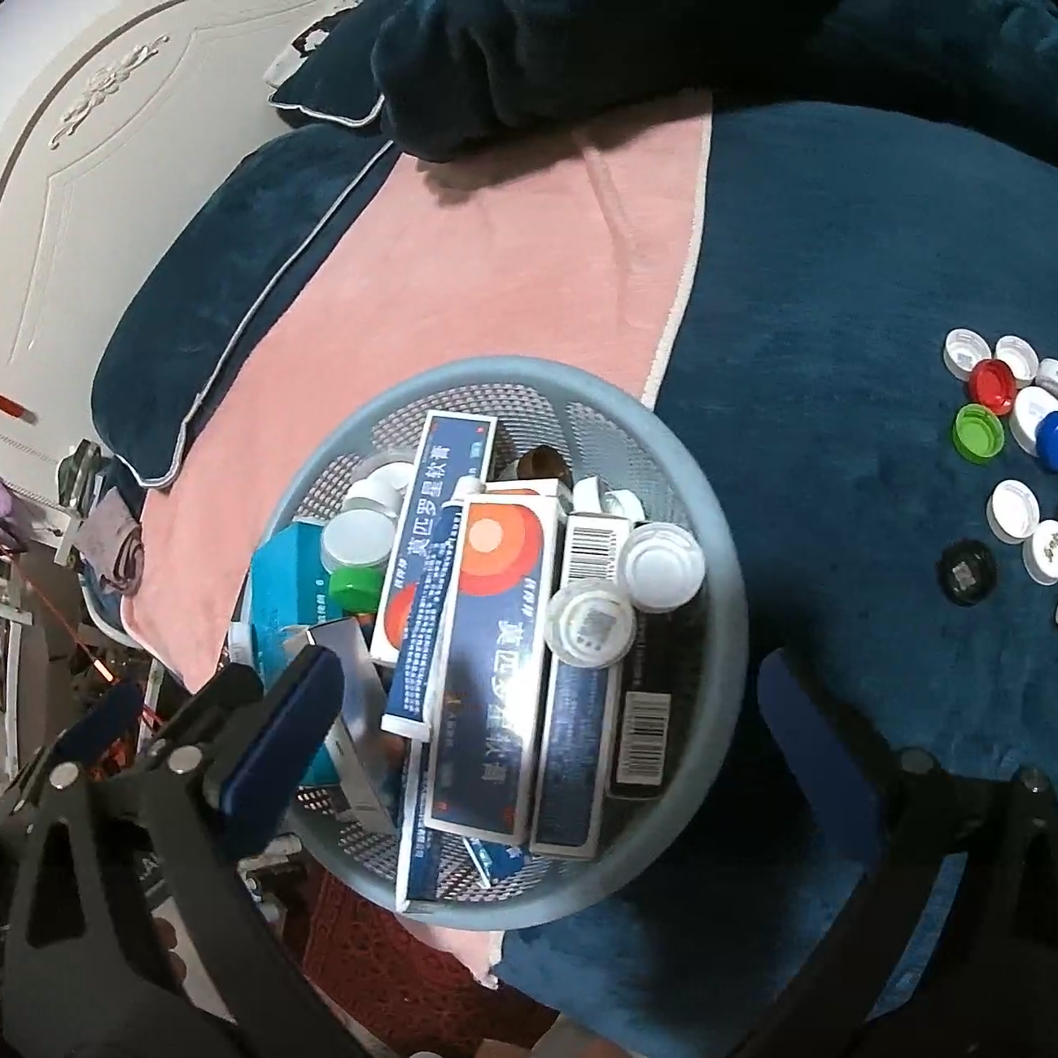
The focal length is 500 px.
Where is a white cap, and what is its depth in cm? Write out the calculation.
Location: (662, 560)
Opposite edges: (640, 527), (682, 604)
Span in pixels = sqrt((682 - 640)**2 + (604 - 527)**2) = 88 px
Real span ~ 2.9 cm
Depth = focal length * real span / span in pixels = 500 * 2.9 / 88 = 16.5 cm
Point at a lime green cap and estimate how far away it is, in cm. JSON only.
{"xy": [968, 427], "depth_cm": 18.0}
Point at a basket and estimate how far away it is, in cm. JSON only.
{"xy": [544, 402], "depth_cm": 22.4}
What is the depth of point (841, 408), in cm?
22.4
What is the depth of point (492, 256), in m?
0.380
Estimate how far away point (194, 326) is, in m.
0.478
